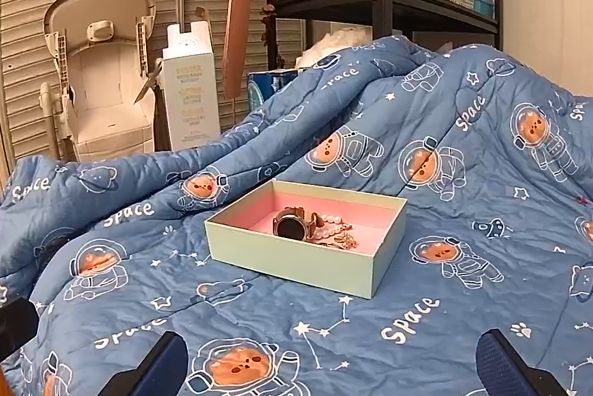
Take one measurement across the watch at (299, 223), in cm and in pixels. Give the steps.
True size ≈ 5.5 cm
Opposite edges: (273, 219), (318, 227)
Size in pixels = sqrt((318 - 273)^2 + (227 - 219)^2) = 46 px
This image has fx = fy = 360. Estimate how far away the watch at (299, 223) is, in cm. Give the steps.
Depth = focal length * true size / size in pixels = 360 * 5.5 / 46 = 43.0 cm
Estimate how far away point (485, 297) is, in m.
0.335
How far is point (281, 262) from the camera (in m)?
0.369
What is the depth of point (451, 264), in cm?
39.0
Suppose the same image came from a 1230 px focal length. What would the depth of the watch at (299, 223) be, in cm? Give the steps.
Depth = focal length * true size / size in pixels = 1230 * 5.5 / 46 = 147.1 cm
